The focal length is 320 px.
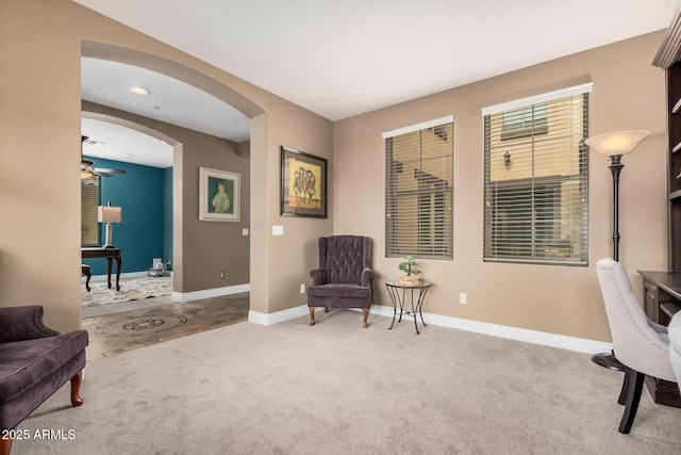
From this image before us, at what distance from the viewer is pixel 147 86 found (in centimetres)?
379

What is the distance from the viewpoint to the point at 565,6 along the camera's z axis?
2414 mm

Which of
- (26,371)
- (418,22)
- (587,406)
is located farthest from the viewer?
(418,22)

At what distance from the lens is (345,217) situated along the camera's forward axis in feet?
15.6

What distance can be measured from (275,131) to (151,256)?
20.3 feet

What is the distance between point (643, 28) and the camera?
2.68 m

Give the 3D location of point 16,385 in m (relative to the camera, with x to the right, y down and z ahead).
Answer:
(-1.43, 0.69, 1.40)

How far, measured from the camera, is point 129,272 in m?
7.81

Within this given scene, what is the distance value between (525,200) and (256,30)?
3.06 meters

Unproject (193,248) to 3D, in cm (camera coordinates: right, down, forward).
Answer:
(-250, 36, 541)

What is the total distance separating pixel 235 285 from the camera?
6.07 m

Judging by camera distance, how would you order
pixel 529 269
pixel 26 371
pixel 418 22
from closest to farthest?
1. pixel 26 371
2. pixel 418 22
3. pixel 529 269

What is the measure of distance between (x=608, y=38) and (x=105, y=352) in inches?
209

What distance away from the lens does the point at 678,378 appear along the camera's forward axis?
84 centimetres

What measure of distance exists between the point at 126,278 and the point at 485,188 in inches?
320

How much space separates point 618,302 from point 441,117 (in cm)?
279

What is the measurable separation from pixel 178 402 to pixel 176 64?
2.87 m

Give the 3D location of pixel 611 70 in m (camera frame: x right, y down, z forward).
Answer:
(2.45, -1.42, 2.89)

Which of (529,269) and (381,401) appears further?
(529,269)

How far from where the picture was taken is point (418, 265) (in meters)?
4.01

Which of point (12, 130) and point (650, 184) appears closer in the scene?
point (12, 130)

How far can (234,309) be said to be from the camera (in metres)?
4.66

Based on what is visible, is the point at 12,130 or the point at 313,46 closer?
the point at 12,130
